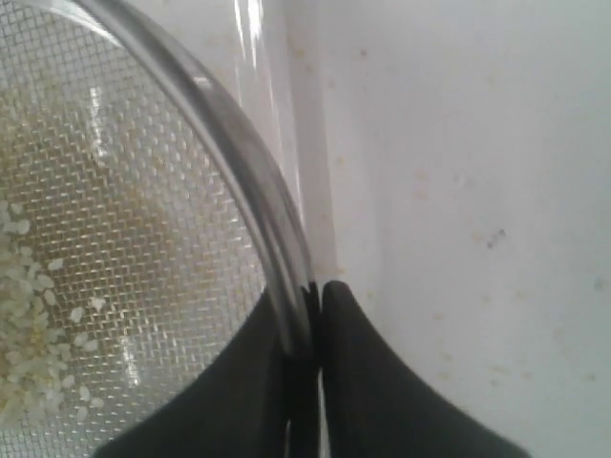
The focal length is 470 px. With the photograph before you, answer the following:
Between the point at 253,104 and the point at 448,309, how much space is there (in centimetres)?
9.5

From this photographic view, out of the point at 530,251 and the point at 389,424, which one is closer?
the point at 389,424

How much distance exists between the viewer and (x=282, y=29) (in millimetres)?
156

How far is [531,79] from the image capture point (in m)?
0.145

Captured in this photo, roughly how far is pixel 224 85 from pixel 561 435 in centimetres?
16.2

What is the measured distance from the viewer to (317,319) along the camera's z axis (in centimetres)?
10.2

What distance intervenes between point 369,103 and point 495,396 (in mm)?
107

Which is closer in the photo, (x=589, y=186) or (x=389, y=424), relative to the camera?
(x=389, y=424)

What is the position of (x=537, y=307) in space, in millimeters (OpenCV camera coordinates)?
(75, 32, 153)

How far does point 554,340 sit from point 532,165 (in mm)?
57

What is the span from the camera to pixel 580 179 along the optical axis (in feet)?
0.479

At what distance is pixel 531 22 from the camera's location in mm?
143

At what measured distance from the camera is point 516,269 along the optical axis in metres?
0.153

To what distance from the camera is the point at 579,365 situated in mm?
153

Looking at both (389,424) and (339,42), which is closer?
(389,424)

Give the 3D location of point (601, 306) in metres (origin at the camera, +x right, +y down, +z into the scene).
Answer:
(0.094, 0.031, 0.150)

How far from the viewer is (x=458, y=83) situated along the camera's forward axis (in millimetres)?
149

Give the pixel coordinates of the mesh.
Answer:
[123, 219]
